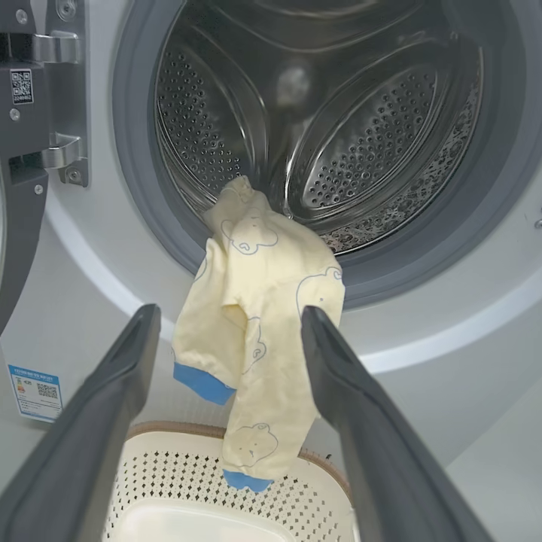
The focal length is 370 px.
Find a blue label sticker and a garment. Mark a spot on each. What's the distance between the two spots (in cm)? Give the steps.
Blue label sticker: at (36, 386), depth ≈ 47.6 cm
Garment: at (270, 272), depth ≈ 33.7 cm
Offset across the image ≈ 32.4 cm
Depth offset = 47.6 - 33.7 = 13.9 cm
Distance = sqrt(offset across the image^2 + depth offset^2) = sqrt(32.4^2 + 13.9^2) = 35.3 cm
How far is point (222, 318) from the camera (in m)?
0.339
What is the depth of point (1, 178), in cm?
23.7
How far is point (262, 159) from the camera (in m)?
0.656
